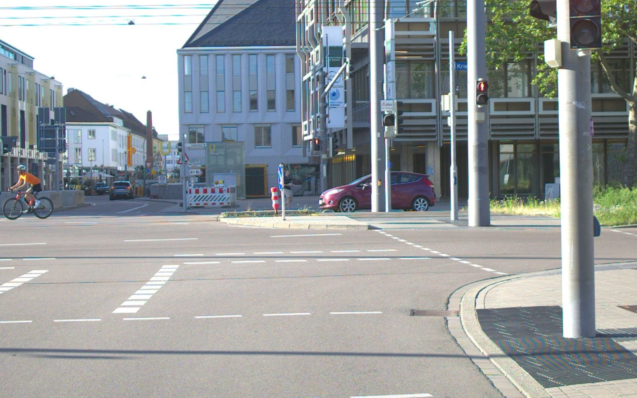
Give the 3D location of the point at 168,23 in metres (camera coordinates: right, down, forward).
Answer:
(-4.23, -4.91, 37.06)

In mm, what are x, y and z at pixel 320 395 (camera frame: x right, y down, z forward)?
(12, 1296, 8791)

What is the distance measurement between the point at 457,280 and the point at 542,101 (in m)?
50.7

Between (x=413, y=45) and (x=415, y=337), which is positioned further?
(x=413, y=45)

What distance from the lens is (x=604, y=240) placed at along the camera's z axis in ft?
83.4

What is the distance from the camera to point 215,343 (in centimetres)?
1131

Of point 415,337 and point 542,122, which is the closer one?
point 415,337

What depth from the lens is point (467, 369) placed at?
32.8ft

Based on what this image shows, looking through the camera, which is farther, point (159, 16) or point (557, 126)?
point (557, 126)

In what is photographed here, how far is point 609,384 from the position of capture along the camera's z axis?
9052 mm

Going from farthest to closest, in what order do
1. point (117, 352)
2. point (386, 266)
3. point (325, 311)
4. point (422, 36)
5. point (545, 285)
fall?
point (422, 36), point (386, 266), point (545, 285), point (325, 311), point (117, 352)

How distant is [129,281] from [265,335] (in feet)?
20.3

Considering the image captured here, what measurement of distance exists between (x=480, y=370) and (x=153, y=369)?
244 cm

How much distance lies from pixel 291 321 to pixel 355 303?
70.5 inches

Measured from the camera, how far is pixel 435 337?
1172 centimetres

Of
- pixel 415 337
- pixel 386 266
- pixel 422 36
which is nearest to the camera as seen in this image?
pixel 415 337

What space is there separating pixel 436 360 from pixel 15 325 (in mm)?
4388

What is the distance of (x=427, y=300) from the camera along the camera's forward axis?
14.8 meters

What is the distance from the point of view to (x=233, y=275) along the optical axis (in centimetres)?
1839

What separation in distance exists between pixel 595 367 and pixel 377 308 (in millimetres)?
4413

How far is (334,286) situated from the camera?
1669cm

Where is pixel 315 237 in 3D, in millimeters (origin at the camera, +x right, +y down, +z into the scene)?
(-51, 768, 26431)

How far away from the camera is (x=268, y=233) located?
27.8 metres
